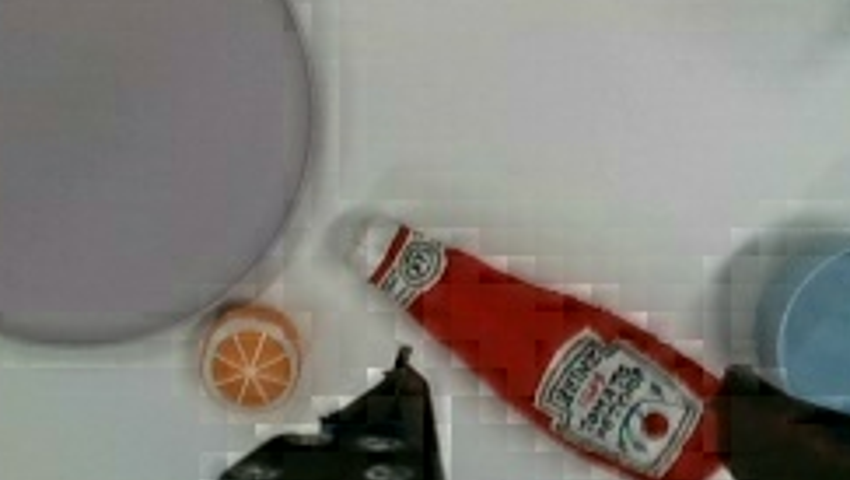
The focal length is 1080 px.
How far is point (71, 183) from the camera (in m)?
0.554
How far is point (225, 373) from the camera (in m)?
0.526
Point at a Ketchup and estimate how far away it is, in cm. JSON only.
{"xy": [540, 355], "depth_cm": 53.3}
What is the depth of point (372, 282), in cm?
54.7
